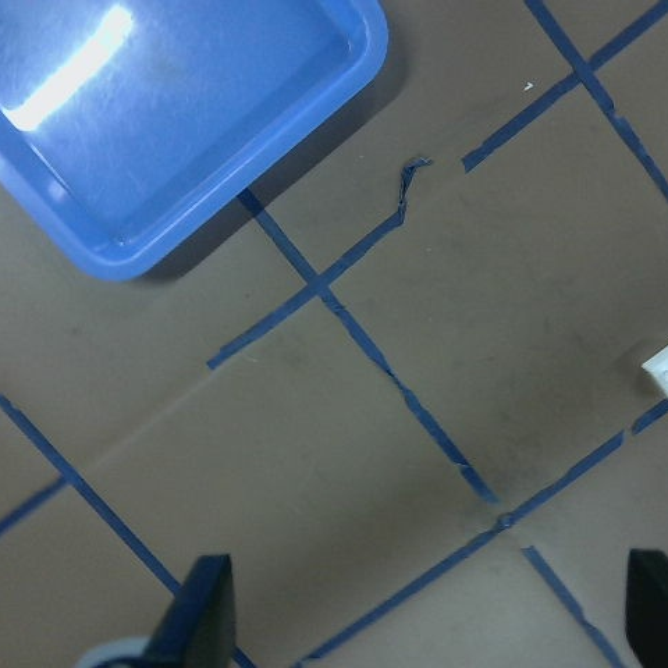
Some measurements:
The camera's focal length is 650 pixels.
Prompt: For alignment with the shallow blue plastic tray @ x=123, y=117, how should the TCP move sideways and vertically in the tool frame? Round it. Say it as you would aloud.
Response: Nineteen centimetres to the left; eighteen centimetres up.

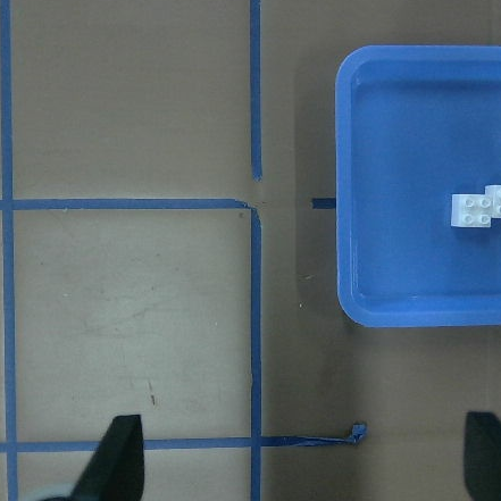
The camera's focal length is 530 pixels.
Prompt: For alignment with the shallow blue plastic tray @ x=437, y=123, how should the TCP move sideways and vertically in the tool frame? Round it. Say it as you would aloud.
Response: Sixteen centimetres to the right; twelve centimetres up.

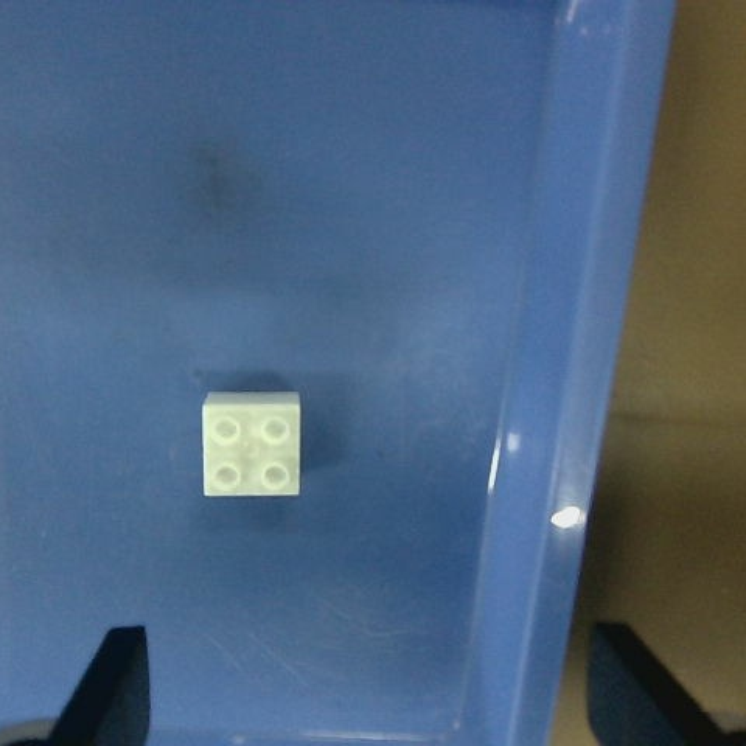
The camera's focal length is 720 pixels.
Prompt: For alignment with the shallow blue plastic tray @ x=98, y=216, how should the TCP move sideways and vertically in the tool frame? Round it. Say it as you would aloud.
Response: Nine centimetres to the left; ten centimetres up.

